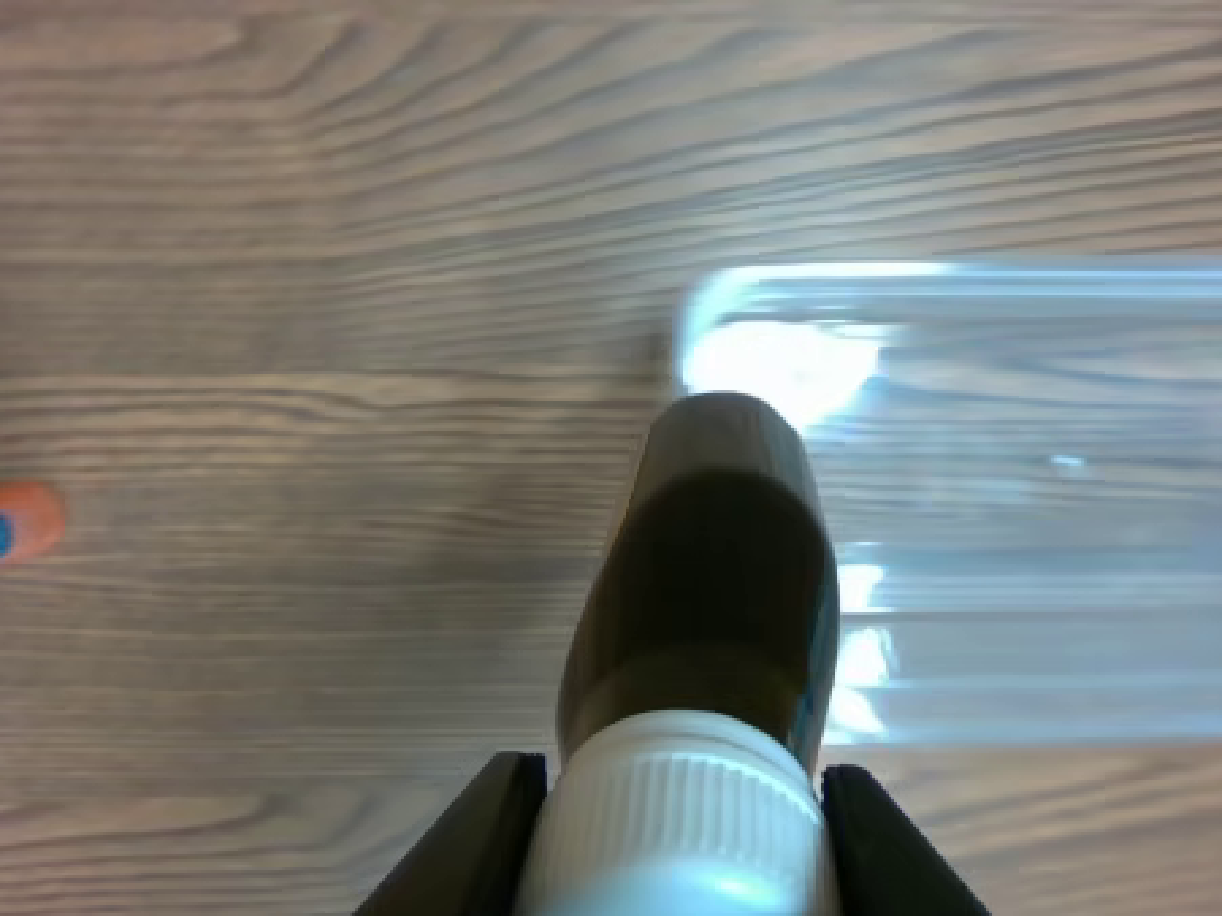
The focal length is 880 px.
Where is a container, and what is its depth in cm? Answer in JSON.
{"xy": [1174, 464], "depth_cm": 34.4}
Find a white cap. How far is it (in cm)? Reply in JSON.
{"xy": [681, 865], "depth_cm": 6.4}
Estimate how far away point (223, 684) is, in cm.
33.1
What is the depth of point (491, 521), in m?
0.33
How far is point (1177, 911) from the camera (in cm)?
37.2
